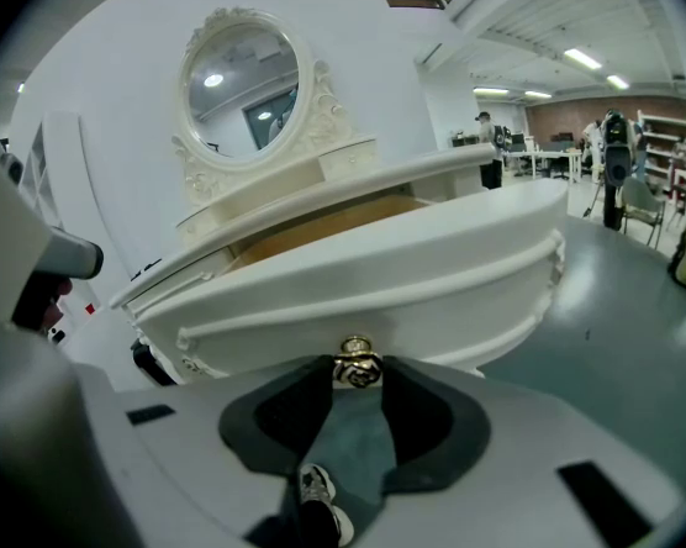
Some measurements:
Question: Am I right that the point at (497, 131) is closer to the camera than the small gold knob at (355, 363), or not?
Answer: no

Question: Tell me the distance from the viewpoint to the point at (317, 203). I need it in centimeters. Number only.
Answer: 24.1

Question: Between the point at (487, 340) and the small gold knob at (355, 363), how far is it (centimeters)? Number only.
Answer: 9.0

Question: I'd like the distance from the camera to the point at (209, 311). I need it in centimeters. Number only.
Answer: 11.3

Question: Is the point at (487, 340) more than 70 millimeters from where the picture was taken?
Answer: yes

